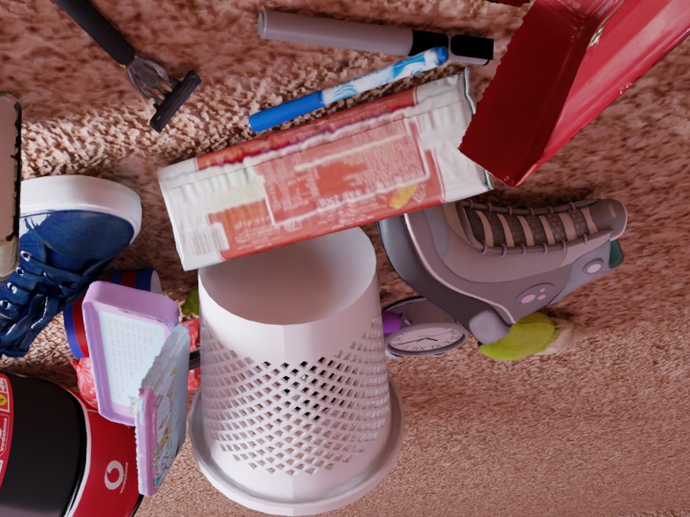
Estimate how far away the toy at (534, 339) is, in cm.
97.1
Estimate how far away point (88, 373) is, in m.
0.874
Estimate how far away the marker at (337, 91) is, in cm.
53.8
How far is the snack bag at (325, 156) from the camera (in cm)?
59.0
